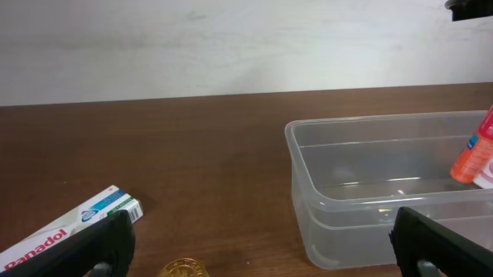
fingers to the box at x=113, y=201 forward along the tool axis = 16.3 cm
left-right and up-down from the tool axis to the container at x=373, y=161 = Right: 13.8 cm; down: 11.7 cm
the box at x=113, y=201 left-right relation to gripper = Left
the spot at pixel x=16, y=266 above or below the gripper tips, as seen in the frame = Below
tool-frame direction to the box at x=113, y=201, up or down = Down
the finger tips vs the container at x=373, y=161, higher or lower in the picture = Lower
